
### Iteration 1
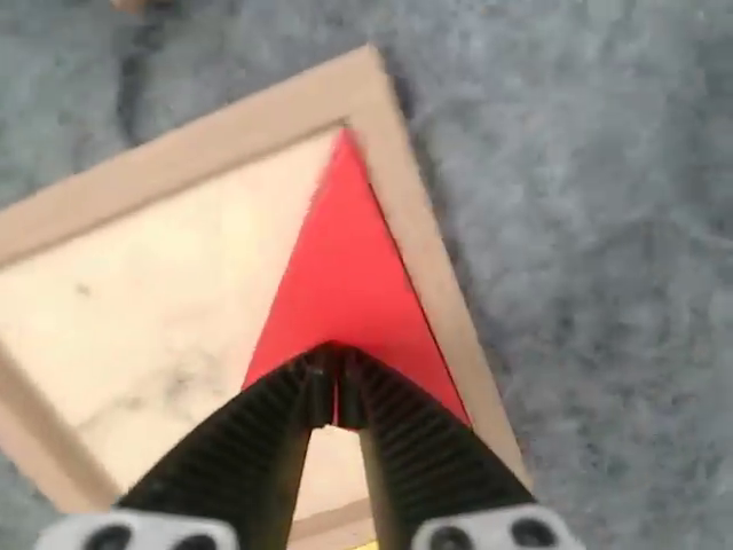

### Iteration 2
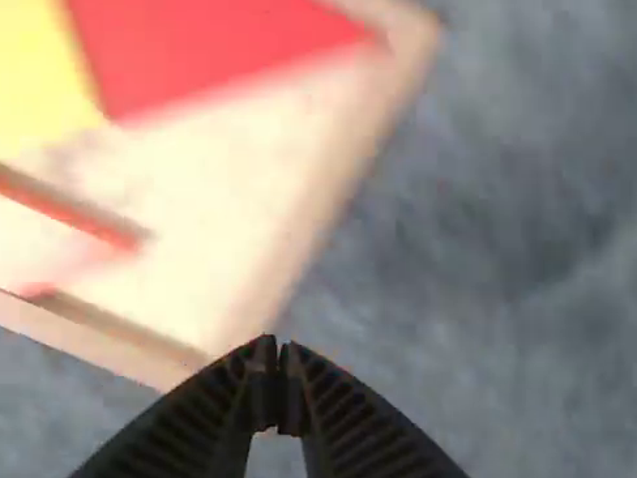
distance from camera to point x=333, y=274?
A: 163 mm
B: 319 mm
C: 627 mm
A
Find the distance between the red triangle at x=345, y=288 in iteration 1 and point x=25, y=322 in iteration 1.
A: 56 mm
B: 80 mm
B
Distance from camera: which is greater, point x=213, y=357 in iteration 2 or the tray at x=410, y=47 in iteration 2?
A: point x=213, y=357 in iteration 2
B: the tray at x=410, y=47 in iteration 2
A
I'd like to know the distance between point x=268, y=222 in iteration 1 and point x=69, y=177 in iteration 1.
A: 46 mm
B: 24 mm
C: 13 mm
A
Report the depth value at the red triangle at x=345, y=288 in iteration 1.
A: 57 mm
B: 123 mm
B
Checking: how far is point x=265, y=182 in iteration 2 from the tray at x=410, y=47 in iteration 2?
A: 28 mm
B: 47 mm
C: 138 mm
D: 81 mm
B
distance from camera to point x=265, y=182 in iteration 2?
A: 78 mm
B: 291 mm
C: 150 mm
C
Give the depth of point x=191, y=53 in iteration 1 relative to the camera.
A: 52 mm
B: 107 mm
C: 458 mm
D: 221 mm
B
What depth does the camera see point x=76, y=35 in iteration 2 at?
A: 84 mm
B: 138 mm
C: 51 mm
B
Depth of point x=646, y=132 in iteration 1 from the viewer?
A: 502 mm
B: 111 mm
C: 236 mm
B
